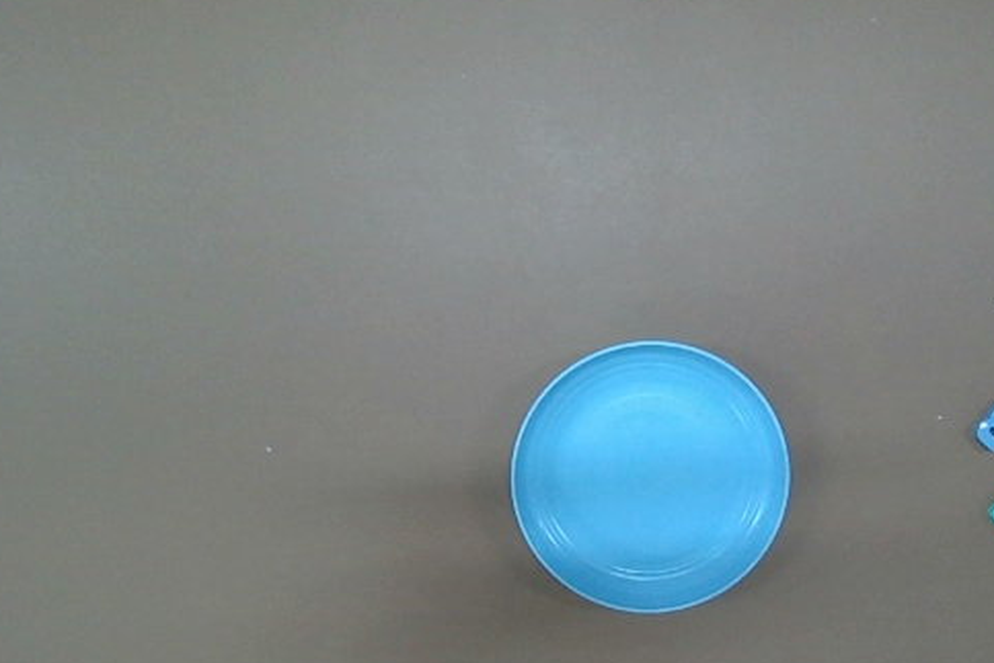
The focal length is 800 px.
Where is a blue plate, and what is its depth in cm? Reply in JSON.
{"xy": [650, 462], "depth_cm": 58.1}
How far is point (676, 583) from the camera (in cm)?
58.3
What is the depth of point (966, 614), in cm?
60.5
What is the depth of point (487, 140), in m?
0.56
